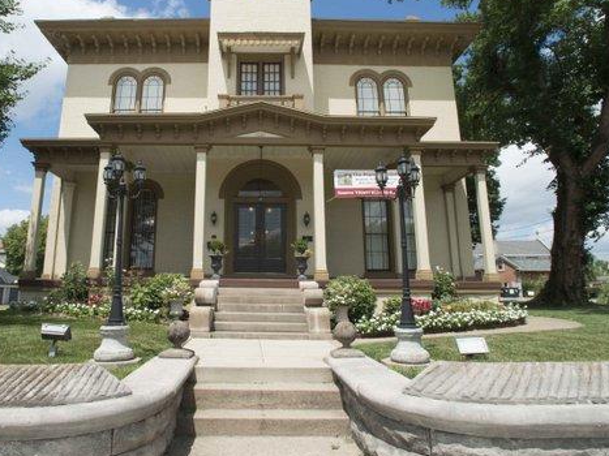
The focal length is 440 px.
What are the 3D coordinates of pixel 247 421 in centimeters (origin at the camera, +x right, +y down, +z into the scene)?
(-66, 212, 496)

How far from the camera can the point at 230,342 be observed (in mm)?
9081

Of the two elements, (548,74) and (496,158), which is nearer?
(548,74)

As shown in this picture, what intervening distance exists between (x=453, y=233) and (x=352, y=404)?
13.6 meters

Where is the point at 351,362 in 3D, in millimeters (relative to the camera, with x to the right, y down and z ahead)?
(572, 1723, 5923)

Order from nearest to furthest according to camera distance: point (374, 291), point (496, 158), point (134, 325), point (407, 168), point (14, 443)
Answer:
1. point (14, 443)
2. point (407, 168)
3. point (134, 325)
4. point (374, 291)
5. point (496, 158)

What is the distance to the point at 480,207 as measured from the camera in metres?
16.4

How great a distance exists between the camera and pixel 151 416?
157 inches

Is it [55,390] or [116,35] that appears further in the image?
[116,35]

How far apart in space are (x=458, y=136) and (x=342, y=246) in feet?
20.2

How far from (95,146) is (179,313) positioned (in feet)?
23.6

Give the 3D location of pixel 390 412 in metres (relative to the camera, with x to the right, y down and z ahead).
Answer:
(0.72, 1.58, 4.02)

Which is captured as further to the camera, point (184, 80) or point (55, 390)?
point (184, 80)

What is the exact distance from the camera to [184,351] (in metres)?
6.03

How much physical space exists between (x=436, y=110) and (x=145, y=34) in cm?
1158

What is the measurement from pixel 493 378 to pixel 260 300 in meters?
8.24

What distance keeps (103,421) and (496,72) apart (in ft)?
68.2

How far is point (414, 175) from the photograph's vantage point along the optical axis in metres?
8.39

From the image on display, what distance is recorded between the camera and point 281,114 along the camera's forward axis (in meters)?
13.5

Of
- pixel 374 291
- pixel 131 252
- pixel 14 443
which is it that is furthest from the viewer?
pixel 131 252

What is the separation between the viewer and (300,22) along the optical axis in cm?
1657

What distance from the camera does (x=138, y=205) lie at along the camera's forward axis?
15840mm

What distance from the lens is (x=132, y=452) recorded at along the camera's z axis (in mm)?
3721
